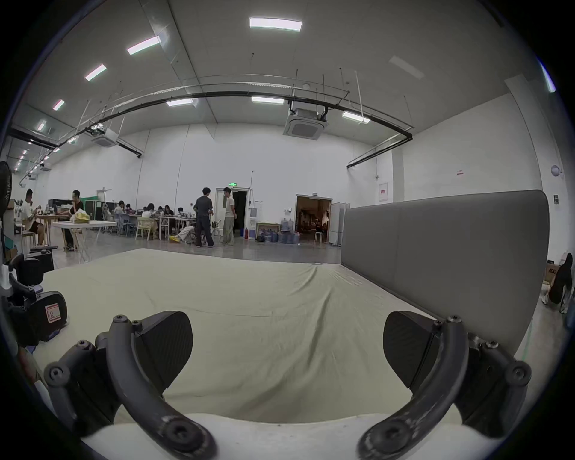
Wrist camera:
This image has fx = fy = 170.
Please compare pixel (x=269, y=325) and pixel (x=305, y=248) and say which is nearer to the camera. Pixel (x=269, y=325) is the nearer one.
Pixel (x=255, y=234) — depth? Depth: 22 ft.
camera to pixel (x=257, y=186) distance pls Around 23 ft.
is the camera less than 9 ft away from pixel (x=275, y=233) No
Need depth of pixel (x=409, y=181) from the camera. 20 ft or so.
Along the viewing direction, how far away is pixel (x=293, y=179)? I'd estimate 24 ft.
